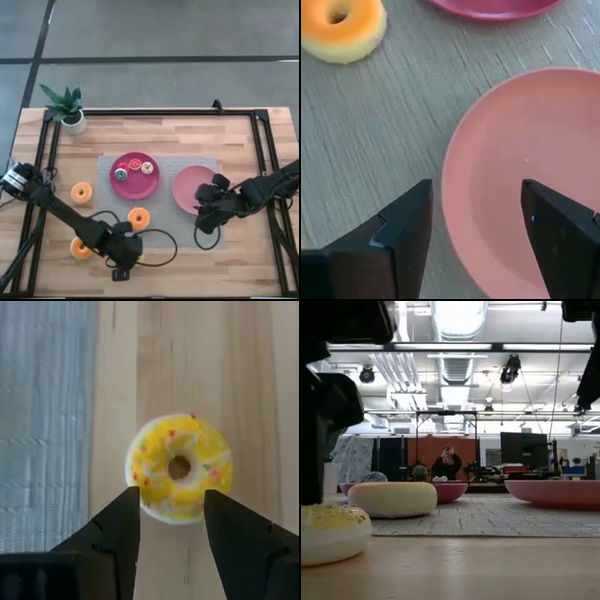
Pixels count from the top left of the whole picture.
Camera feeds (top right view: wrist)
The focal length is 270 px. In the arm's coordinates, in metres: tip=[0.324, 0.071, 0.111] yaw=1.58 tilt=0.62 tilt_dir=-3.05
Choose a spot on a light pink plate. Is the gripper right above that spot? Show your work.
Light pink plate: pixel (583, 175)
Going straight down, the gripper lands at: (478, 206)
Error right in the image ≈ 0.088 m
Error up in the image ≈ 0.025 m
Image right, in the arm's axes = (cos(yaw), sin(yaw)) = (cos(1.58), sin(1.58)) = (-0.009, 1.000)
Image up, in the arm's axes = (-sin(yaw), cos(yaw)) = (-1.000, -0.009)
Move = error right × image right + error up × image up = 0.088 × (-0.009, 1.000) + 0.025 × (-1.000, -0.009) = (-0.026, 0.088) m
New position = tip + move = (0.324, 0.071) + (-0.026, 0.088) = (0.298, 0.159) m
Length of the move = √((-0.026)² + 0.088²) = 0.092 m
Lined up (within 0.02 m)? 0.092 ≥ 0.02, so no
